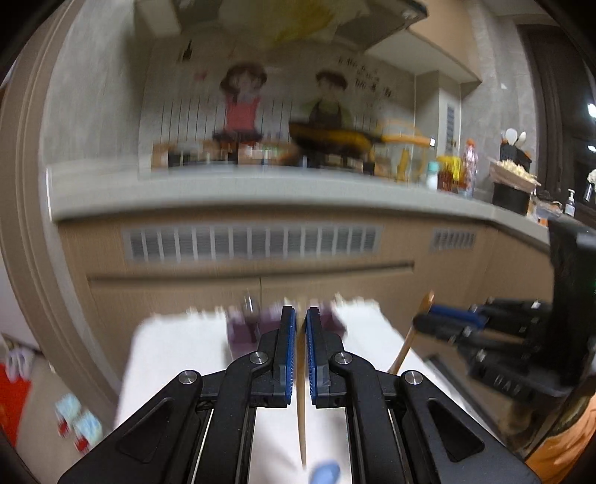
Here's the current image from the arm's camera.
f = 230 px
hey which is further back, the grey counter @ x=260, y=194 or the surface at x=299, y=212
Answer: The surface at x=299, y=212 is the farther one.
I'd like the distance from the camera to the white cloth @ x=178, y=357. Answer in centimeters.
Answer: The camera is 36.8 centimeters from the white cloth @ x=178, y=357.
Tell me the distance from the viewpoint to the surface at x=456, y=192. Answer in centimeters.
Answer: I'd estimate 87.9 centimeters.
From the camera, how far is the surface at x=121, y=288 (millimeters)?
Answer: Its depth is about 410 millimeters.
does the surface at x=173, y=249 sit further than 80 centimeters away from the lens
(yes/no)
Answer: no
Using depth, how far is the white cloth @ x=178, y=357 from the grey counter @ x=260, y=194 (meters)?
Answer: ~0.353 meters
